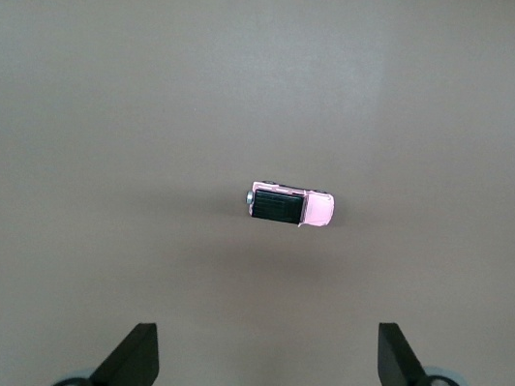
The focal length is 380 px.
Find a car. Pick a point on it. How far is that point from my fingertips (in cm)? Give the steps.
Where the fingertips would meet: pixel (268, 330), depth ≈ 16.4 cm
Car: pixel (273, 201), depth ≈ 53.7 cm
Forward = object depth − fingertip depth = 53.7 − 16.4 = 37.3 cm
Right of the fingertips ≈ -1.7 cm
Down from the fingertips ≈ -4.4 cm
Distance = √(forward² + right² + down²) = √(37.3² + (-1.7)² + (-4.4)²) = 37.6 cm
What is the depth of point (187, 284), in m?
0.607
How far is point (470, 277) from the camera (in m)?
0.620
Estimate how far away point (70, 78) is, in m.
0.551
